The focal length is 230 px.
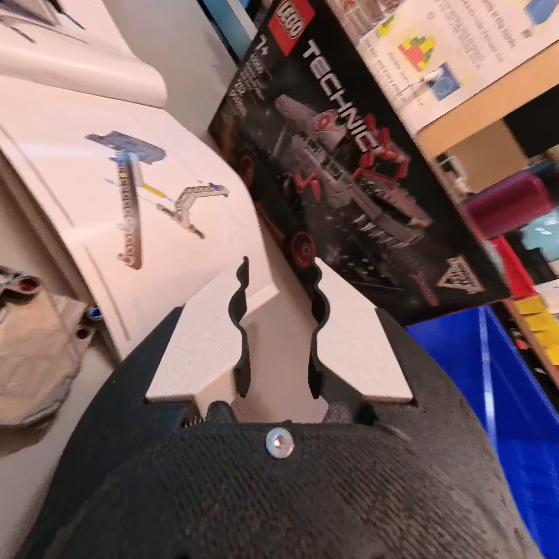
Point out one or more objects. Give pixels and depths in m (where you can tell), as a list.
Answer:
- blue plastic bin [496,393]
- dark cardboard set box [348,169]: 0.177 m
- blurred grey partial build [36,348]: 0.086 m

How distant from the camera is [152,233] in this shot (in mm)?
129

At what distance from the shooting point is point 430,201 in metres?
0.155

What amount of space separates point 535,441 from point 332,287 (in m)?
0.422

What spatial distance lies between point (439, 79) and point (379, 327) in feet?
0.998

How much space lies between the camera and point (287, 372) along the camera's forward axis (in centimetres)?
18.5

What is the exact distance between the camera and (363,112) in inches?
6.31

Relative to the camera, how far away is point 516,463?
29.2 cm

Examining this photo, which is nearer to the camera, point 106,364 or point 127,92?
point 106,364

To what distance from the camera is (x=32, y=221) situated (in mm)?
120

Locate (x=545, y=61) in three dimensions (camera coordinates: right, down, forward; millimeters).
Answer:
(252, -207, 222)

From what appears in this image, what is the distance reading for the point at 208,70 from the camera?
297 millimetres

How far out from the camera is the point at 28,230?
11.9 centimetres

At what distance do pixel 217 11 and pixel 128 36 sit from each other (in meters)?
0.272

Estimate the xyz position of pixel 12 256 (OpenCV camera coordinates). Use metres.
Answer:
(-0.127, -0.011, 0.111)

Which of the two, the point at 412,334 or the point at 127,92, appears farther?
the point at 412,334

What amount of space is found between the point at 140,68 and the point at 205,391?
24.9 centimetres

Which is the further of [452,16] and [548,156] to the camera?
[548,156]
